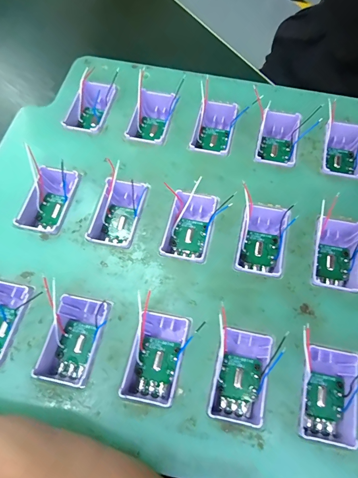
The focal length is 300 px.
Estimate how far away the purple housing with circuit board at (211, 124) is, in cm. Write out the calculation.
Opposite edges: (220, 102), (208, 152)
Actual size ≈ 2.6 cm
Apparent size = √((220 - 208)² + (152 - 102)²) = 51 px
Depth = focal length × actual size / apparent size = 300 × 2.6 / 51 = 15.3 cm
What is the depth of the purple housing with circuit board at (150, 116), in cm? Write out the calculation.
Opposite edges: (159, 92), (143, 142)
Actual size ≈ 2.7 cm
Apparent size = √((159 - 143)² + (142 - 92)²) = 52 px
Depth = focal length × actual size / apparent size = 300 × 2.7 / 52 = 15.6 cm
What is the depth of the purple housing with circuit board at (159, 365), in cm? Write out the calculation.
Opposite edges: (164, 314), (143, 402)
Actual size ≈ 3.5 cm
Apparent size = √((164 - 143)² + (402 - 314)²) = 90 px
Depth = focal length × actual size / apparent size = 300 × 3.5 / 90 = 11.7 cm
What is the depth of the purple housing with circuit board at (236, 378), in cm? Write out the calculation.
Opposite edges: (250, 332), (234, 422)
Actual size ≈ 3.4 cm
Apparent size = √((250 - 234)² + (422 - 332)²) = 91 px
Depth = focal length × actual size / apparent size = 300 × 3.4 / 91 = 11.2 cm
